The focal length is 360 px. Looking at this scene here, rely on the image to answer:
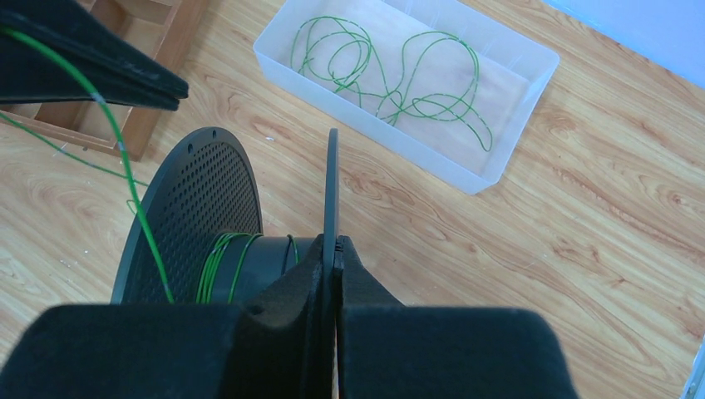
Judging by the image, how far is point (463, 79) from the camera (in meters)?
0.434

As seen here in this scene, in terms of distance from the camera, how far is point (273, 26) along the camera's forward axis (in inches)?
15.24

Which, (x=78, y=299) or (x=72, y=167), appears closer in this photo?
(x=78, y=299)

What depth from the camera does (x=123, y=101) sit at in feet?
0.368

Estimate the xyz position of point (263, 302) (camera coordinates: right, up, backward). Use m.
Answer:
(-0.019, -0.024, -0.080)

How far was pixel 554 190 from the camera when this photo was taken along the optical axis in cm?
41.4

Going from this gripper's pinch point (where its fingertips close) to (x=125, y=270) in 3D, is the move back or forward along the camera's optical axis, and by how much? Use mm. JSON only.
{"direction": "back", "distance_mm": 40}

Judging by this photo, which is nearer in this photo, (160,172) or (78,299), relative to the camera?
(160,172)

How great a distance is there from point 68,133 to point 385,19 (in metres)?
0.377

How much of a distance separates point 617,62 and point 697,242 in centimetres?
23.5

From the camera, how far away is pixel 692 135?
0.433 m

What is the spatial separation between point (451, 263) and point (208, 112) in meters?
0.327

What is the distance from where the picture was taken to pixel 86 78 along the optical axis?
0.319ft

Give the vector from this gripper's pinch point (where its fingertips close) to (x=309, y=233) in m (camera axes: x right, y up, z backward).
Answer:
(-0.037, -0.021, -0.244)

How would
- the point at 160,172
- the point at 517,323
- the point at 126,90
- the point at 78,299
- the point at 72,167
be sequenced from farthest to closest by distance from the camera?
the point at 72,167 → the point at 78,299 → the point at 160,172 → the point at 126,90 → the point at 517,323

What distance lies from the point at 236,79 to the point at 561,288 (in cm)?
44.3

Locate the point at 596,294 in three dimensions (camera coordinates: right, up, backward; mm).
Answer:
(273, -108, -391)

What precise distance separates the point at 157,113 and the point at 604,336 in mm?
556

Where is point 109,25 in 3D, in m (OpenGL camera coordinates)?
(-0.283, 0.203, -0.417)

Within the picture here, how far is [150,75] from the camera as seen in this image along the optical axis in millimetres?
117

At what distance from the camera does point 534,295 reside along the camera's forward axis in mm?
388

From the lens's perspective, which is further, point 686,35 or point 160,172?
point 686,35

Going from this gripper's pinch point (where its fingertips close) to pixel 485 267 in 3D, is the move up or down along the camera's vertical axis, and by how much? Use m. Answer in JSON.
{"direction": "down", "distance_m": 0.058}

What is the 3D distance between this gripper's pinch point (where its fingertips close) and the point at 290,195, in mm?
260

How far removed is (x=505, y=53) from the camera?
0.422m

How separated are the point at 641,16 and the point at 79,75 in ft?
1.842

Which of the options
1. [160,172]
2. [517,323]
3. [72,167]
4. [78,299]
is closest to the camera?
[517,323]
